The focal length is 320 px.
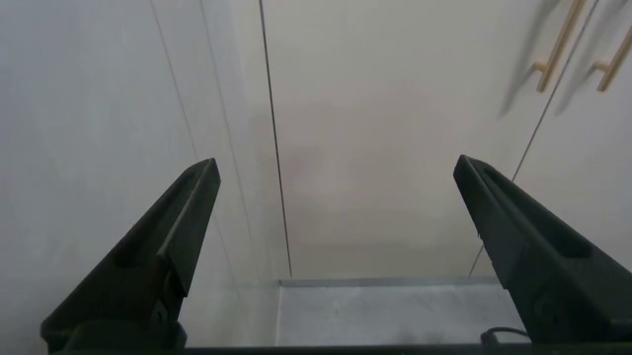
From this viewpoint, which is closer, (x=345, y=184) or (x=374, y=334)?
(x=345, y=184)

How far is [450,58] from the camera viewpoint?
15.62 inches

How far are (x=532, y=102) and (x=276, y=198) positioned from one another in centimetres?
39.8

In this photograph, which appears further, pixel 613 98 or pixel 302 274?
pixel 302 274

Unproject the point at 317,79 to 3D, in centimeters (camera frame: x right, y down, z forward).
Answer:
(0.2, -12.7, 40.5)

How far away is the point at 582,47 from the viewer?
398mm

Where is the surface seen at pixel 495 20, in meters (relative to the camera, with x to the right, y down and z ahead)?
(0.208, -0.186, 0.371)

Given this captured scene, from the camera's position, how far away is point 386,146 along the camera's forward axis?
475 mm

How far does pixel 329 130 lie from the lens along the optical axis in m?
0.453

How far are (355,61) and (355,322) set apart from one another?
58.6cm

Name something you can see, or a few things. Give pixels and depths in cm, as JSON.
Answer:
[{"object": "grey floor", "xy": [375, 316], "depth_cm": 74.8}]

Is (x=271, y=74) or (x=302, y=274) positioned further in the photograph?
(x=302, y=274)

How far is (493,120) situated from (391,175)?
0.162 meters

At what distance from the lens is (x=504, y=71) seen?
16.17 inches

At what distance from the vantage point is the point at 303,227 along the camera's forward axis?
0.576 m

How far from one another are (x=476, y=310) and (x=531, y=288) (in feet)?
2.605

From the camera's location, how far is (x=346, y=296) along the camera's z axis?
30.60 inches

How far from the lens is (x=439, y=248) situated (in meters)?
0.635
